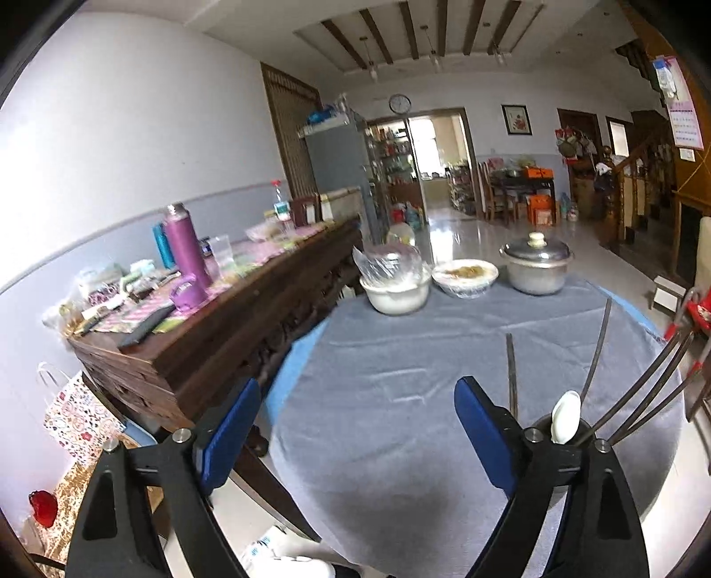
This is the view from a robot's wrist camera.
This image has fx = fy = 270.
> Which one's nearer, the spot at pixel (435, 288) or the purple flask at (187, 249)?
The purple flask at (187, 249)
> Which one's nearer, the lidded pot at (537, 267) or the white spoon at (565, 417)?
The white spoon
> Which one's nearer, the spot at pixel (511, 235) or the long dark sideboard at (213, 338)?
The long dark sideboard at (213, 338)
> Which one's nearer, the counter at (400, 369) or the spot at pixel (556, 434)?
The spot at pixel (556, 434)
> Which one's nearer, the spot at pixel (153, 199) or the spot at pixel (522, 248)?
The spot at pixel (522, 248)
